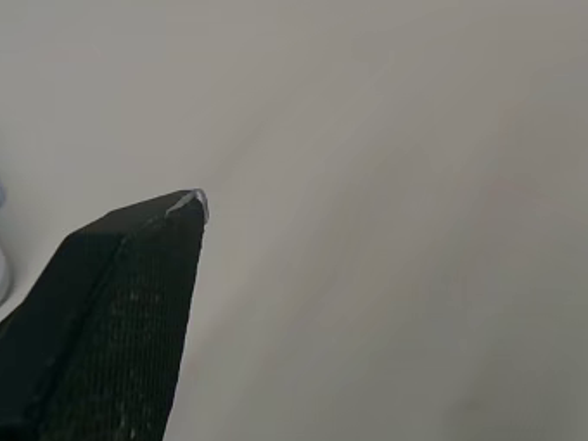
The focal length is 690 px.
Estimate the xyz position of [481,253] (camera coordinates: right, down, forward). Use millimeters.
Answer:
(55, 10, 196)

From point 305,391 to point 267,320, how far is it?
2.3cm

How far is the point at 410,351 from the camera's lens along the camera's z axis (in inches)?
7.34

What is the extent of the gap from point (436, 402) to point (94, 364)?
0.418ft

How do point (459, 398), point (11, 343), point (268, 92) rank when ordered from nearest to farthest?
1. point (11, 343)
2. point (459, 398)
3. point (268, 92)

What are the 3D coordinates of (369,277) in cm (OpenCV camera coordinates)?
(2.2, 1.6, 19.9)

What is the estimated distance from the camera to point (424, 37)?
236mm

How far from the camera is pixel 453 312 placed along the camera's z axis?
0.624ft

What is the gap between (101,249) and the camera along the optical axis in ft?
0.253

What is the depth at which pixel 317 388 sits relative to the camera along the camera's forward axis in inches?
7.24

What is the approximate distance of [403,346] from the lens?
0.616 feet

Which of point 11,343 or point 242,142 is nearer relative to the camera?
point 11,343

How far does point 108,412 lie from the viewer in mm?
73

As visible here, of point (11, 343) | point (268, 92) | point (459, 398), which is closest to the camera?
point (11, 343)

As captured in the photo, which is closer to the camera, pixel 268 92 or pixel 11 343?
pixel 11 343

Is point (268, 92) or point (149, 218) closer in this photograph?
point (149, 218)

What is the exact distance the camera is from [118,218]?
0.087m

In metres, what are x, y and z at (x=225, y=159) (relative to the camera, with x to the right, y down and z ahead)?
(-0.021, -0.020, 0.222)

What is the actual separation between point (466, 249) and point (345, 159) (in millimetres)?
48

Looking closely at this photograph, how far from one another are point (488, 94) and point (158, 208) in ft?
0.522

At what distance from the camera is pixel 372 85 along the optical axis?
0.229m

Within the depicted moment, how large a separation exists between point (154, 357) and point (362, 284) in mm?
118

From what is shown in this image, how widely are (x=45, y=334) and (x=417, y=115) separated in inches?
6.79
